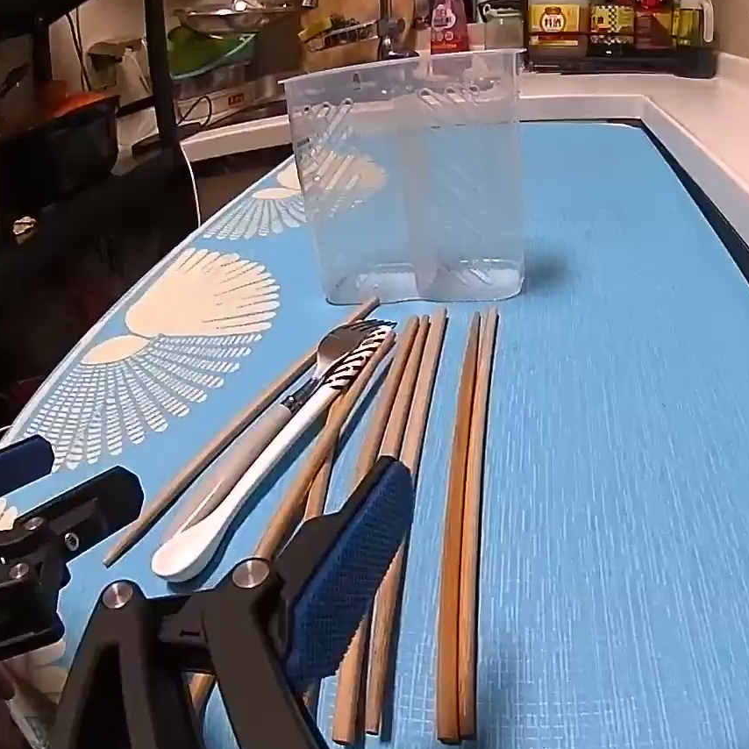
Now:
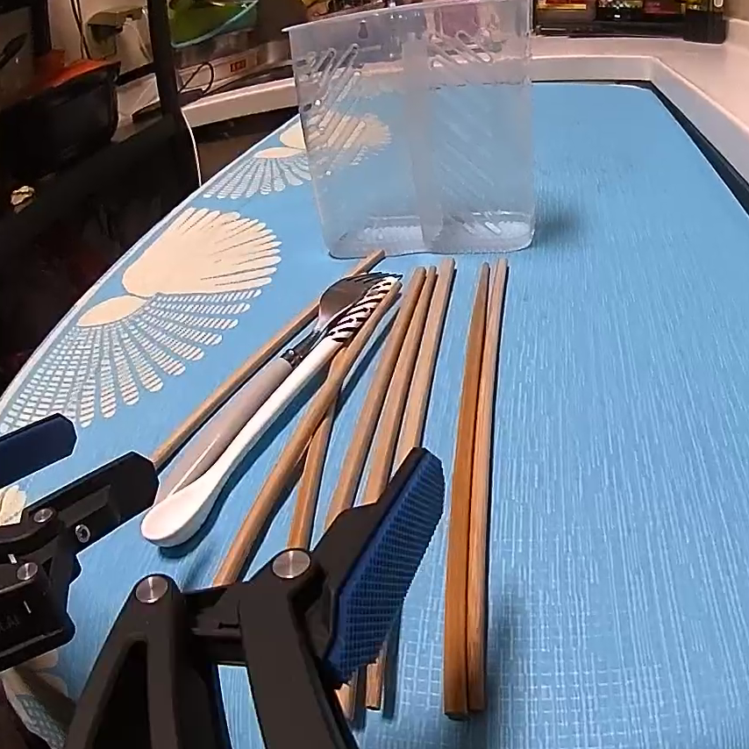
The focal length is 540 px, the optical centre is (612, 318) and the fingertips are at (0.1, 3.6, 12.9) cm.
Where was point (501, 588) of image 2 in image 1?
[490, 624]
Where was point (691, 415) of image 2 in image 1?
[671, 464]
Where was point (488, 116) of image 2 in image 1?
[479, 158]
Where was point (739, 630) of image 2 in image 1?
[712, 665]
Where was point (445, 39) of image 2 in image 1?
[438, 79]
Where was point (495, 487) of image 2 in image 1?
[484, 530]
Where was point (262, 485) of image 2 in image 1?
[267, 526]
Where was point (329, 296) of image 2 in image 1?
[326, 343]
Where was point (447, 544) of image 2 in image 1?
[440, 583]
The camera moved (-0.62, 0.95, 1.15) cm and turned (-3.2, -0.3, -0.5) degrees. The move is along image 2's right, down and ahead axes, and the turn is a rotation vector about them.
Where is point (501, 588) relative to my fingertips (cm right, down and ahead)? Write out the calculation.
In image 1: (490, 624)
Lens distortion: too large to triangulate
Depth ≈ 14.9 cm
Right of the camera ≈ -3.4 cm
Down from the camera ≈ 8.3 cm
From the fingertips = (right, down, depth) - fingertips = (-3.4, 8.3, 14.9) - (0.1, 3.6, 12.9) = (-3.5, 4.7, 2.0) cm
Between the fingers? no
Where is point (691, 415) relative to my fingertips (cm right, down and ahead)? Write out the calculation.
In image 1: (671, 464)
Lens distortion: small
Without the rotation = (671, 464) rotated by (3.2, 0.3, 0.5) degrees = (672, 433)
Parallax in x = 672 - 691 = -19 px
Pixels from centre = 672 - 612 = 60 px
Depth = (focal length × move right - pixels from centre × move ahead) / parallax = (540 × (-0.62) - 60 × 1.15) / (-19) = (-334.8 - 69) / (-19) = -403.8 / (-19) = 21.3 cm
Right of the camera = (x - centre x) × depth / focal length = (691 - 612) × 21.3 / 540 = 3.1 cm
Down from the camera = (y - centre y) × depth / focal length = (415 - 318) × 21.3 / 540 = 3.8 cm
From the fingertips = (right, down, depth) - fingertips = (3.1, 3.8, 21.3) - (0.1, 3.6, 12.9) = (3.0, 0.2, 8.4) cm
Between the fingers? no
